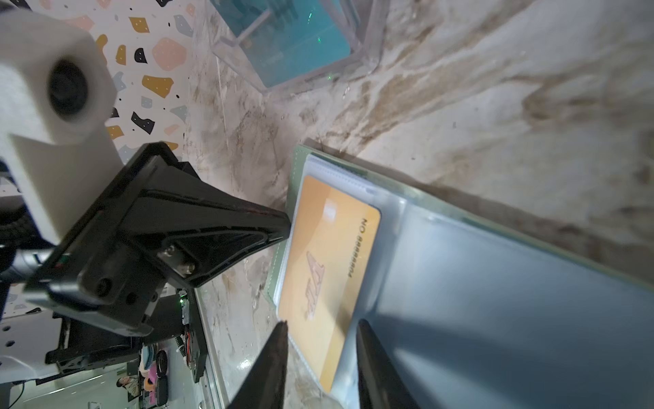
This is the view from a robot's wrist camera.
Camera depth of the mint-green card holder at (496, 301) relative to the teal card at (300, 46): closer.
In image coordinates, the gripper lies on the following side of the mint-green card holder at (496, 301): left.
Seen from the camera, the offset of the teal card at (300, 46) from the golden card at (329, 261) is 1 centimeter left, 10 centimeters up and 1 centimeter forward.
